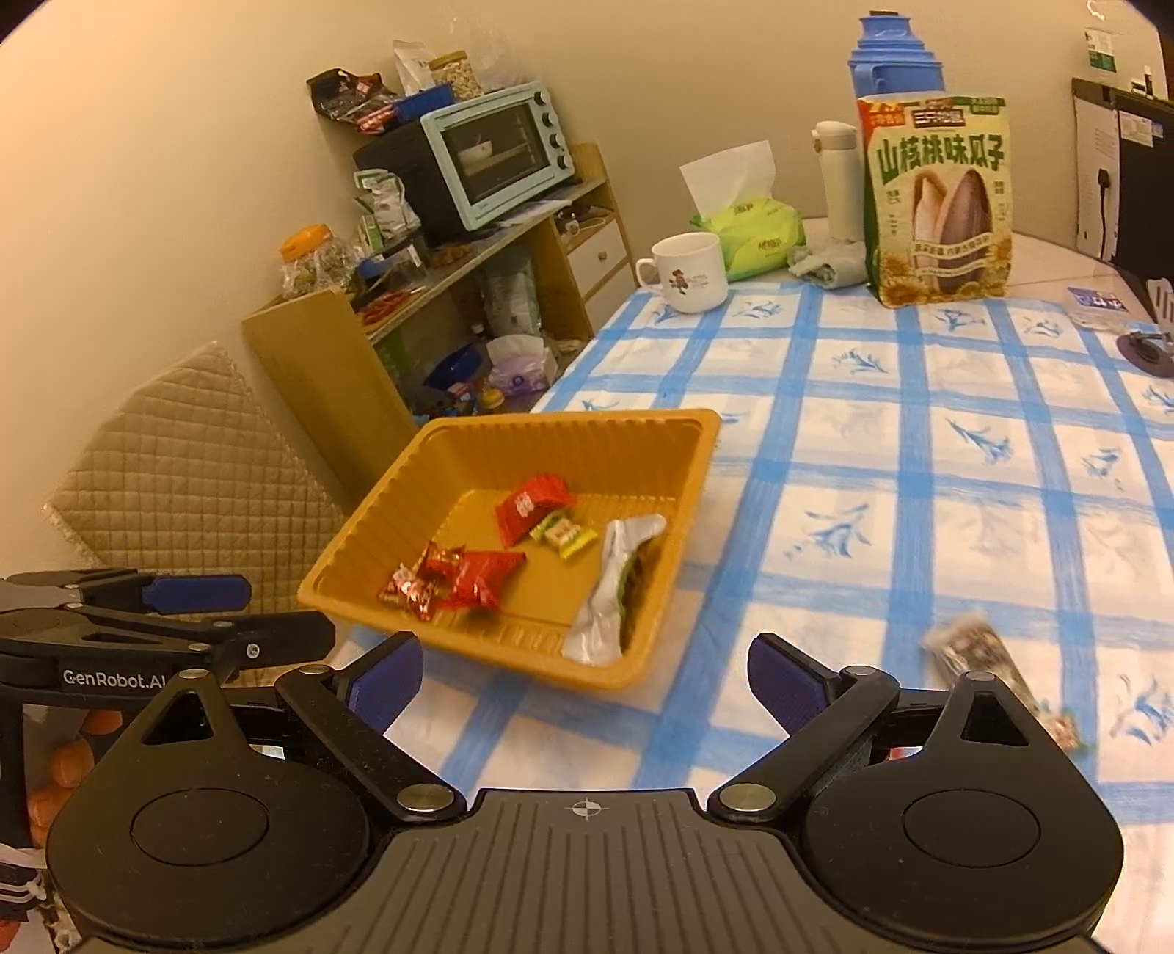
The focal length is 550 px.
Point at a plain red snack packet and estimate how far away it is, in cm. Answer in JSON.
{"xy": [544, 494], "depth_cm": 42.7}
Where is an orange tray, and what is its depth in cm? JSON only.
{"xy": [625, 461], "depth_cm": 42.1}
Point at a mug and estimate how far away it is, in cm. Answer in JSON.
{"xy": [690, 266], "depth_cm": 58.9}
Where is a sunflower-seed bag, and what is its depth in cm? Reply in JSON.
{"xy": [935, 153], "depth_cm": 39.4}
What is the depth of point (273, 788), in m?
0.05
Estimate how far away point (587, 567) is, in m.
0.40
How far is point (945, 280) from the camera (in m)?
0.49
